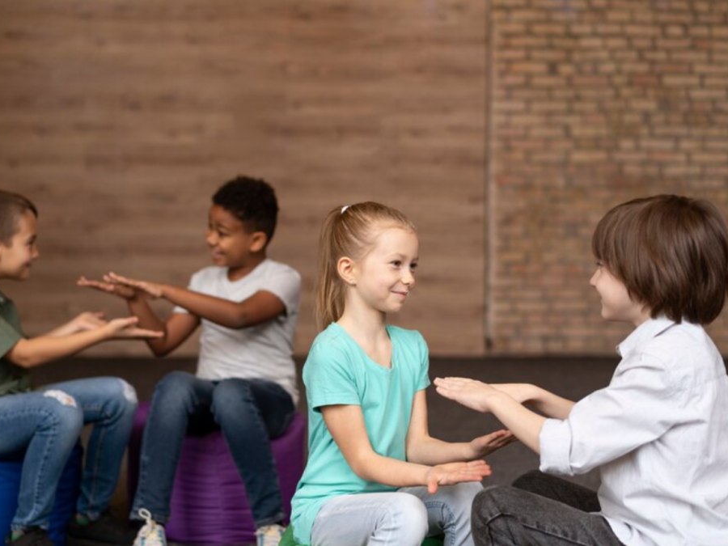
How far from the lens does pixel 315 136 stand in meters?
6.29

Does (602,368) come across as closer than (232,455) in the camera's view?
No

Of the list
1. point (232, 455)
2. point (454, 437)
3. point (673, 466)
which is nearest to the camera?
point (673, 466)

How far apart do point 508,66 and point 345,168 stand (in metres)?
1.16

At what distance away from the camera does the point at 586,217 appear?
6.42 meters

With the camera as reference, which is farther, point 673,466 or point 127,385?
point 127,385

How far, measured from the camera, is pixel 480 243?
643cm

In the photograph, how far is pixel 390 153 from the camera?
20.8 feet

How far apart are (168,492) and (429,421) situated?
197 centimetres

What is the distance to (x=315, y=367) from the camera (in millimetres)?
2058

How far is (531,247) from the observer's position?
21.1 ft

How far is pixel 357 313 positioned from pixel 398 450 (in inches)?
11.4

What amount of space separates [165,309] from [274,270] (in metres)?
3.21

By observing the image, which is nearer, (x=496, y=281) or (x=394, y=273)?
(x=394, y=273)

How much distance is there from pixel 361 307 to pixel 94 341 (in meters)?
0.96

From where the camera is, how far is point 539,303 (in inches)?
253

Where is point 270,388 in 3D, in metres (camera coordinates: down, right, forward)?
(0.34, -0.27, 3.03)

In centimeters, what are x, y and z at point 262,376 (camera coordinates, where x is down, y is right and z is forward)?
(31, -31, 314)

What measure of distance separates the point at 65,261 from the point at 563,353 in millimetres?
3089

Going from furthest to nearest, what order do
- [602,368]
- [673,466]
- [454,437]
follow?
[602,368] > [454,437] > [673,466]

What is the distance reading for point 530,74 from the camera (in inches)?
249

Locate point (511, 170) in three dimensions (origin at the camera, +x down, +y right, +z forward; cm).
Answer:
(-63, 90, 638)

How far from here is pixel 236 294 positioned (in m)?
3.21
